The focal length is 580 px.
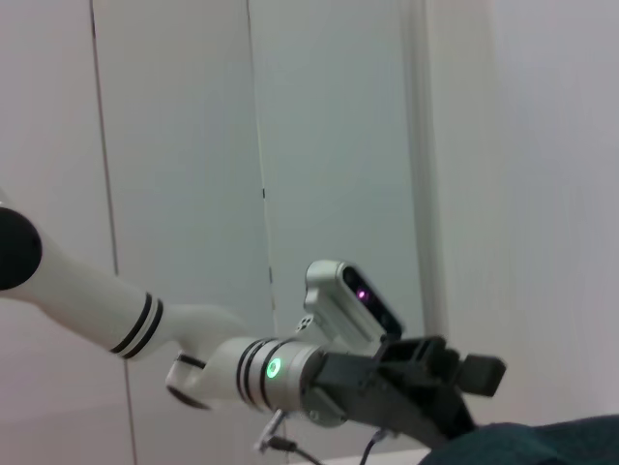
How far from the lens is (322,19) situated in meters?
1.350

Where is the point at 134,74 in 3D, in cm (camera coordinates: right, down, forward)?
(-40.7, -36.1, 132.4)

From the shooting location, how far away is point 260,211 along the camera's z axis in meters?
1.348

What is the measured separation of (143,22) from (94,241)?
504 millimetres

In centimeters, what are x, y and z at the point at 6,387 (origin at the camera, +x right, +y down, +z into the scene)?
(-70.3, 34.7, 134.1)

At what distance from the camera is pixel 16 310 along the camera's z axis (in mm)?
1331

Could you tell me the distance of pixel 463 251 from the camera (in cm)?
117.3

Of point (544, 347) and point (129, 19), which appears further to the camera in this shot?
point (129, 19)

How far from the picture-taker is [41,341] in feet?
4.389

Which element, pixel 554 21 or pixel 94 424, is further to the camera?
pixel 94 424

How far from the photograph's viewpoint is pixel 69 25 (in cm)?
130.9

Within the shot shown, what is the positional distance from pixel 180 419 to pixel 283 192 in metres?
0.580

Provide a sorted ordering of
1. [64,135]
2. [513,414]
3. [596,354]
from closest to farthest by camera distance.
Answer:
[596,354] < [513,414] < [64,135]

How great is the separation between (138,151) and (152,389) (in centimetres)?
54.7

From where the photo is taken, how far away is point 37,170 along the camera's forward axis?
1.317 meters

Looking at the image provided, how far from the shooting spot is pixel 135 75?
4.346 ft

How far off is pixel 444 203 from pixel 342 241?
246mm

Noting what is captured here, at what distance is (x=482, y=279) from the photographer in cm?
110.3

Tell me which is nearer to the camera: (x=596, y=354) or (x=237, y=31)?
(x=596, y=354)

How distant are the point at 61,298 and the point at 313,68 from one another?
105.5cm

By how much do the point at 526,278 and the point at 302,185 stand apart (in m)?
0.579

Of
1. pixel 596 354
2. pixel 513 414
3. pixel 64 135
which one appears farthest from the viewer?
pixel 64 135

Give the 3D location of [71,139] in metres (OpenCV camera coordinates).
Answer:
(-0.547, -0.212, 1.318)
